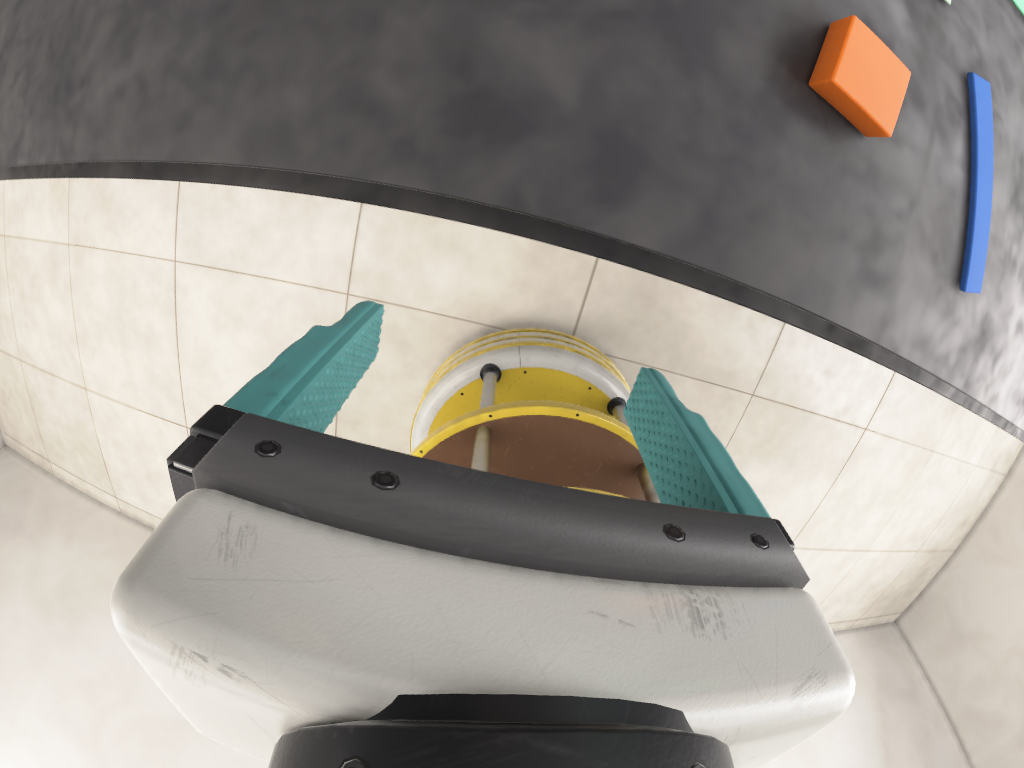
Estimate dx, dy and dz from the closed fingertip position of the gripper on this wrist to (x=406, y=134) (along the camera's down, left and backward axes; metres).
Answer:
(-0.118, 0.053, -0.013)

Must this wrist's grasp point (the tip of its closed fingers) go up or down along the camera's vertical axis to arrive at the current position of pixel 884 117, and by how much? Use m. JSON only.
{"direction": "up", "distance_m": 0.143}

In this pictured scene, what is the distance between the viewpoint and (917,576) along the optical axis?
1.785m

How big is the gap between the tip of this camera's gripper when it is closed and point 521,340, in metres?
0.822

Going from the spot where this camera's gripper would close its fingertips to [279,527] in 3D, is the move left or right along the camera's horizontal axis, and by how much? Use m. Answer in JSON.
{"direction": "left", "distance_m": 0.030}

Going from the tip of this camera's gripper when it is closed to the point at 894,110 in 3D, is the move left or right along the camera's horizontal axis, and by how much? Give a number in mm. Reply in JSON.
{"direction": "right", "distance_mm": 224}

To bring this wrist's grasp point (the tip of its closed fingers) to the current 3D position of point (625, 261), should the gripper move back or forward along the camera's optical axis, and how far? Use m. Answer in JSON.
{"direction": "forward", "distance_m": 0.111}

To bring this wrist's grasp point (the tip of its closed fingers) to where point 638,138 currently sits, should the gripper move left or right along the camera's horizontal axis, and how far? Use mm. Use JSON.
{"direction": "right", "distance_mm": 66}

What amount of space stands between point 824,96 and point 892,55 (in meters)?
0.060

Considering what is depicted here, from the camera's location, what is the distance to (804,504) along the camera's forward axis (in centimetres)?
142.7

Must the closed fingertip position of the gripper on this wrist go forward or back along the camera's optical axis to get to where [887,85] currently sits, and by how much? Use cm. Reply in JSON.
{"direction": "back", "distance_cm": 3.7}

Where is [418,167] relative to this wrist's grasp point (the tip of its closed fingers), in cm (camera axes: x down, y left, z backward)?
(-10.2, 4.7, -2.1)

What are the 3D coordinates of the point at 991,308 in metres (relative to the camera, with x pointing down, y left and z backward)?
(-0.068, -0.430, -0.226)

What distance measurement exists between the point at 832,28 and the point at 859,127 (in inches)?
2.52

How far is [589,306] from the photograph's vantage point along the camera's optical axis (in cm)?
110.9

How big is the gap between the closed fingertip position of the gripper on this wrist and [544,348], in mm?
787

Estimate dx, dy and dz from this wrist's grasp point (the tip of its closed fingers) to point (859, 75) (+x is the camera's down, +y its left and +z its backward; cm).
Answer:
(-16.1, -19.4, 3.6)

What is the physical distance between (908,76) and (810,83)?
0.074 m

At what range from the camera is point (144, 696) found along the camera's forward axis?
0.900 metres

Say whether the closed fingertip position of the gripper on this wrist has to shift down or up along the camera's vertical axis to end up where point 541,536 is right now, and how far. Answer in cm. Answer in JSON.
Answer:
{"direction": "down", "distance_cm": 3.3}
